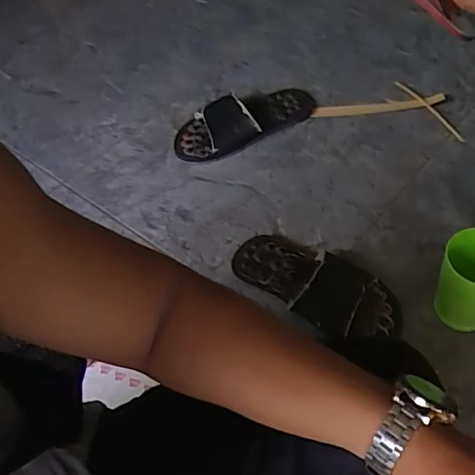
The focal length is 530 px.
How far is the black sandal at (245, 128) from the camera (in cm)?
98.7
